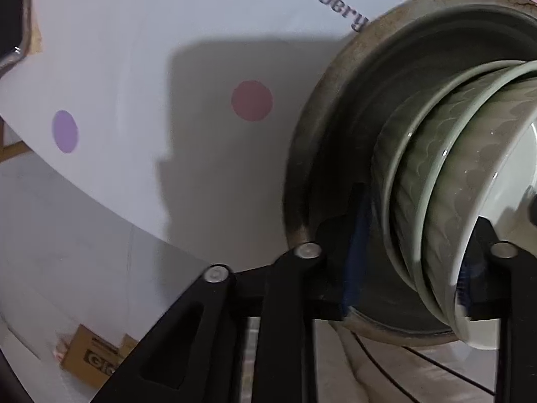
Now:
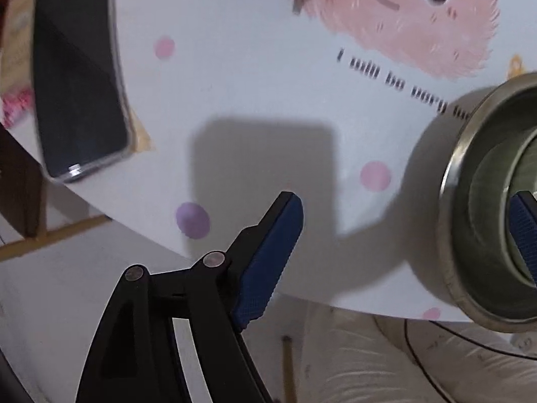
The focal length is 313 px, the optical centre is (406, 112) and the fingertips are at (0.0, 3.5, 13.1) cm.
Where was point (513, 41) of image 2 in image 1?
out of view
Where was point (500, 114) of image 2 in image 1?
[429, 37]
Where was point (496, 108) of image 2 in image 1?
[415, 26]
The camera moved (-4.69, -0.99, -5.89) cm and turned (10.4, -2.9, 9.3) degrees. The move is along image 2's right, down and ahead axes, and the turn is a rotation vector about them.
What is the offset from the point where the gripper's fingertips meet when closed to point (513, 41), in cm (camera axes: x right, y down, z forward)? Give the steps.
Same point in image 1: out of view, so can't triangulate
Estimated depth: about 25.7 cm
Right of the camera: about 9.4 cm
Down from the camera: about -6.2 cm
From the fingertips = (right, down, depth) - fingertips = (9.4, -6.2, 25.7) - (0.0, 3.5, 13.1) = (9.4, -9.7, 12.6) cm
Is that point where the fingertips would close? no
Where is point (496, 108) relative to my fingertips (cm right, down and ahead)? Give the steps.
Same point in image 1: (415, 26)
Lens distortion: small
Corrected for the turn = (415, 26) rotated by (-10.4, 2.9, -9.3) degrees = (421, 83)
Shift in x = 421 - 496 = -75 px
Pixels from centre = 421 - 406 = 15 px
Depth = (focal length * move right - pixels from centre * move ahead) / shift = (313 * (-4.69) - 15 * (-5.89)) / (-75) = (-1467.97 - (-88.35)) / (-75) = -1379.62 / (-75) = 18.4 cm
Right of the camera = (x - centre x) * depth / focal length = (496 - 406) * 18.4 / 313 = 5.3 cm
Down from the camera = (y - centre y) * depth / focal length = (108 - 112) * 18.4 / 313 = -0.2 cm
From the fingertips = (right, down, depth) - fingertips = (5.3, -0.2, 18.4) - (0.0, 3.5, 13.1) = (5.3, -3.7, 5.3) cm
Is that point where the fingertips would close? no
